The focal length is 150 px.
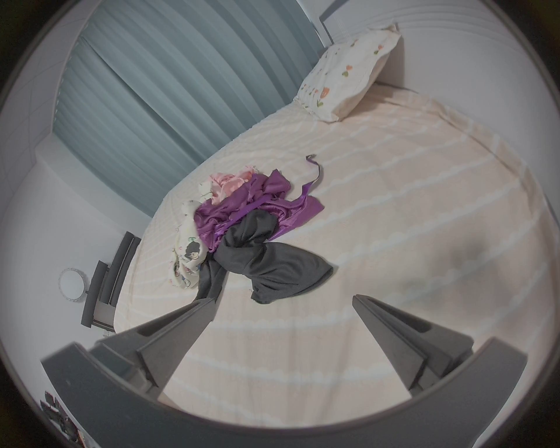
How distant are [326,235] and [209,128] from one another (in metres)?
1.575

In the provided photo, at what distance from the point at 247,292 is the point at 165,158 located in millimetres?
1974

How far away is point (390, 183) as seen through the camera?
22.7 centimetres

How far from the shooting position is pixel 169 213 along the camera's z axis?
913mm

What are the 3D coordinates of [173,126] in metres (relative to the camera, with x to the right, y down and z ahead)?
(-1.079, -0.994, 1.168)

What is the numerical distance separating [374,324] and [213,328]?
0.310 m

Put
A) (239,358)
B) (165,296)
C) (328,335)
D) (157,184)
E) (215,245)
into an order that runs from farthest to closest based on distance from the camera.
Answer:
1. (157,184)
2. (165,296)
3. (215,245)
4. (239,358)
5. (328,335)

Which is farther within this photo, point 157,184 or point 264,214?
point 157,184

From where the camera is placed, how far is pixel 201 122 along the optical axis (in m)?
1.180

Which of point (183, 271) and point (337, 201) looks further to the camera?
point (183, 271)

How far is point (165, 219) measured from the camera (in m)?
0.916

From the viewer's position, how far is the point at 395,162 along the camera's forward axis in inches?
9.50

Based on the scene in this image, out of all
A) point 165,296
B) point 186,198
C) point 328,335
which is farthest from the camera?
point 186,198

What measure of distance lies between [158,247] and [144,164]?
5.222ft

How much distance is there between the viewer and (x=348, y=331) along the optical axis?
15.4 cm

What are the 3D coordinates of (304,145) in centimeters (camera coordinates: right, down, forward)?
(7.7, -24.4, 43.5)

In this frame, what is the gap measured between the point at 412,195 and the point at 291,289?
246mm

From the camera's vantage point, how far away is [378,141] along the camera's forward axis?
290mm

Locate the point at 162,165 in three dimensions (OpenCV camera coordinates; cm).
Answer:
(-145.8, -73.7, 152.2)

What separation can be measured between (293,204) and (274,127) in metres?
0.601

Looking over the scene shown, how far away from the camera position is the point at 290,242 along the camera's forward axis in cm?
27.8

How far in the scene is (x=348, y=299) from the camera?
176 millimetres

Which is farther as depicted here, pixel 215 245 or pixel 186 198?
pixel 186 198
